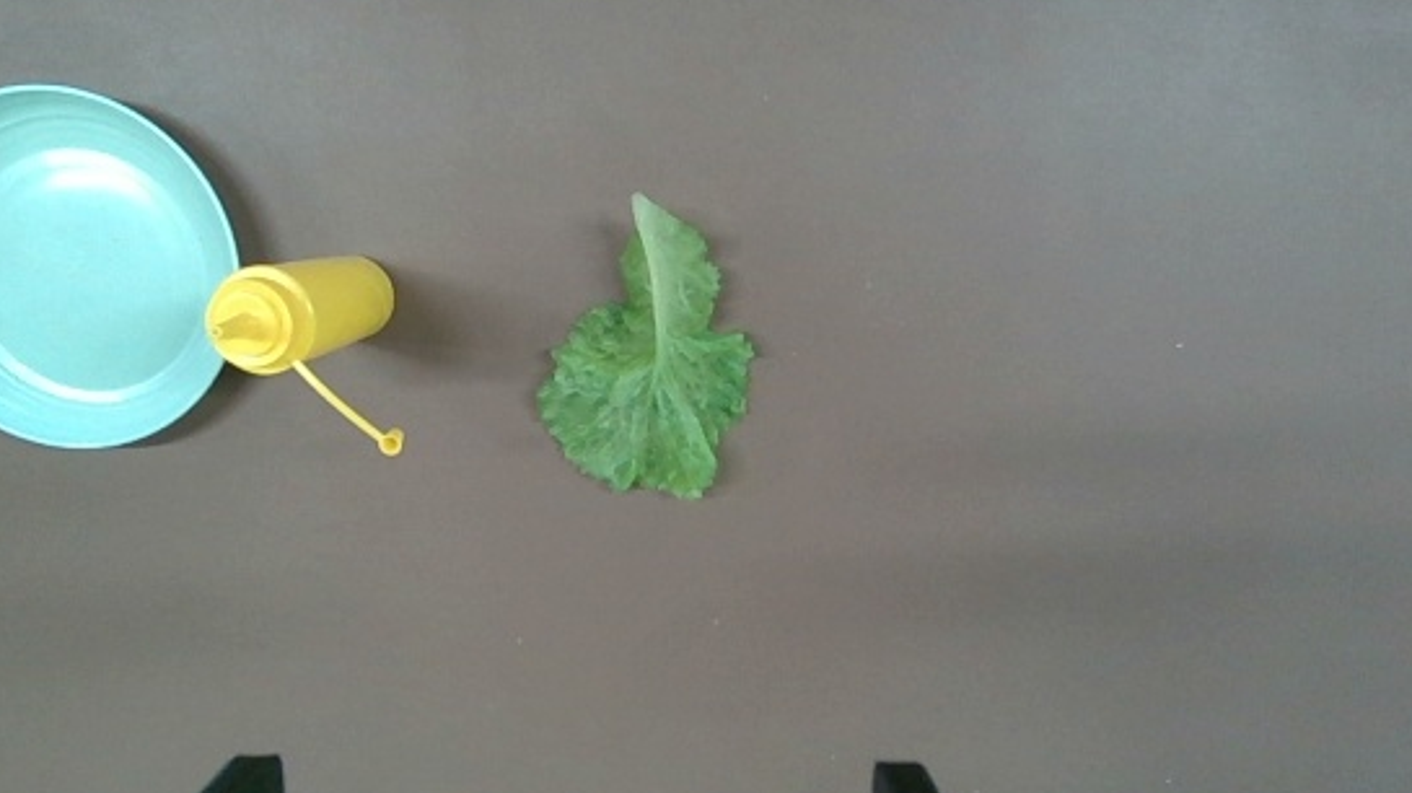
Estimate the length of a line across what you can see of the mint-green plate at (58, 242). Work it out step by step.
Actual span ≈ 20.0 cm
Edges: (26, 438), (84, 91)
Apparent span = √((84 - 26)² + (438 - 91)²) = 352 px
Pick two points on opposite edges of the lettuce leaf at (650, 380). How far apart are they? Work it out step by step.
Actual span ≈ 13.9 cm
Edges: (600, 478), (712, 264)
Apparent span = √((712 - 600)² + (478 - 264)²) = 242 px
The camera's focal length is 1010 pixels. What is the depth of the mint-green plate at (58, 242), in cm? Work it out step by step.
Distance from the camera = focal length × actual span / apparent span = 1010 × 20.0 / 352 = 57.4 cm
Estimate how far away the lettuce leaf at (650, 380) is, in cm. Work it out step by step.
Distance from the camera = focal length × actual span / apparent span = 1010 × 13.9 / 242 = 58.0 cm
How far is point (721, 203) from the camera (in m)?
0.562
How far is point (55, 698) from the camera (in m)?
0.629
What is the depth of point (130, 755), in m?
0.637
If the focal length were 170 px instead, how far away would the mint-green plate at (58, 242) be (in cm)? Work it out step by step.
Distance from the camera = focal length × actual span / apparent span = 170 × 20.0 / 352 = 9.7 cm
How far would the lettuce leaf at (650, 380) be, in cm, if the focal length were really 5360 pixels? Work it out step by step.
Distance from the camera = focal length × actual span / apparent span = 5360 × 13.9 / 242 = 307.9 cm
